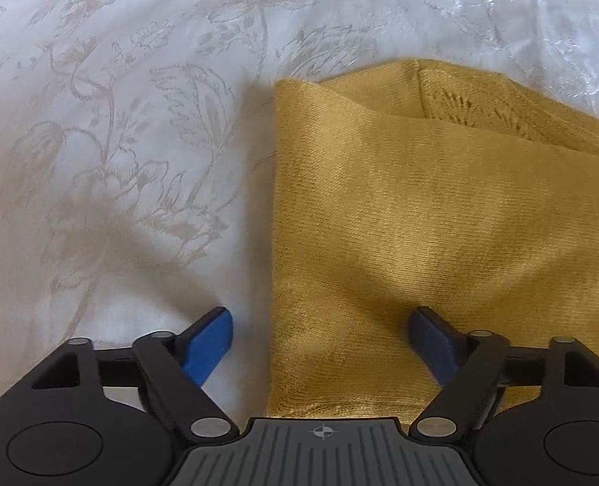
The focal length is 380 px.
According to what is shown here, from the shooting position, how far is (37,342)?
5.83 inches

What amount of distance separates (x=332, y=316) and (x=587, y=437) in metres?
0.10

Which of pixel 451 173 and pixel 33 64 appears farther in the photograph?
pixel 33 64

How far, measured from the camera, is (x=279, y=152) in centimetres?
15.8

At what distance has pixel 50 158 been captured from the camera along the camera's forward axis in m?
0.18

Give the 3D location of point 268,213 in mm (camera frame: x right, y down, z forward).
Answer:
(-13, -12, 156)

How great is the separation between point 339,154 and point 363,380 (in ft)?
0.30

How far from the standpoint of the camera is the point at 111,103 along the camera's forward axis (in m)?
0.18

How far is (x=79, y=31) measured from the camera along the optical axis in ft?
0.75

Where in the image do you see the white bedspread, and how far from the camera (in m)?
[121,90], 0.188 m

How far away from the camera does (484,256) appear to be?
136 mm

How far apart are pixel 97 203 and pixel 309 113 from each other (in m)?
0.11

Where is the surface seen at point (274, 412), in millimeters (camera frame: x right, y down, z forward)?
(-10, 61, 128)

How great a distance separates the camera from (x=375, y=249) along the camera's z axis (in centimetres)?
14.3

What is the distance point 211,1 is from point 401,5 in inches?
4.78

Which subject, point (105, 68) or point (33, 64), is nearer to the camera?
point (105, 68)

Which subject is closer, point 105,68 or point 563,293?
point 563,293

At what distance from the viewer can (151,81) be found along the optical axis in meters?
0.19
